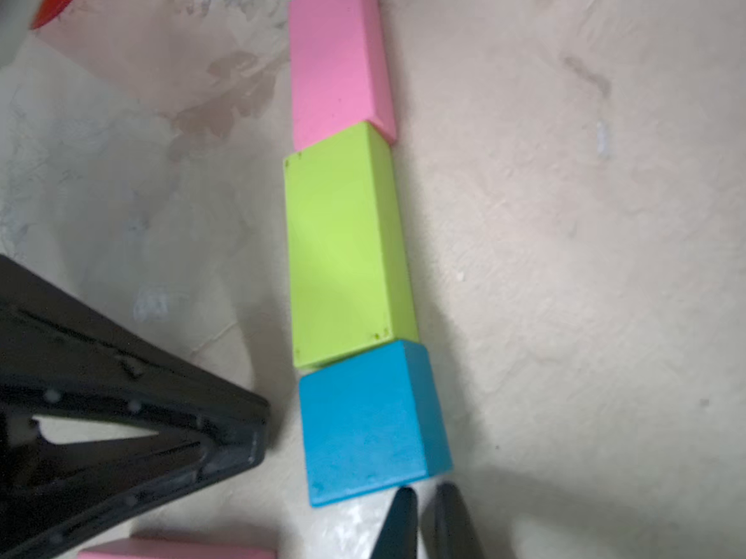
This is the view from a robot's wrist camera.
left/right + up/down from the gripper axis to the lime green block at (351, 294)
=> 20mm left and 36mm up
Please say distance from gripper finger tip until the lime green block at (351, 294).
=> roughly 51mm
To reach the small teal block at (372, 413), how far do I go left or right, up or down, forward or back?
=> 13mm left, 19mm up and 11mm forward
